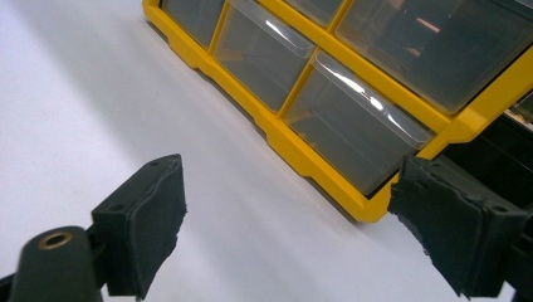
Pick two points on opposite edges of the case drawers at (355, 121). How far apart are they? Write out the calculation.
Actual size ~ 7.5 cm
Edge pixels: (327, 159), (376, 93)
Size in the image = sqrt((376 - 327)**2 + (159 - 93)**2) = 82 px
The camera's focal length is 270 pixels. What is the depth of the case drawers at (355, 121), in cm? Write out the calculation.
Depth = focal length * actual size / size in the image = 270 * 7.5 / 82 = 24.7 cm
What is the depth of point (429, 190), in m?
0.084
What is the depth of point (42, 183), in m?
0.159
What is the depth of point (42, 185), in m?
0.158
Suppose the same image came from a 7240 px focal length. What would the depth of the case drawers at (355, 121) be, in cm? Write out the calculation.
Depth = focal length * actual size / size in the image = 7240 * 7.5 / 82 = 662.2 cm
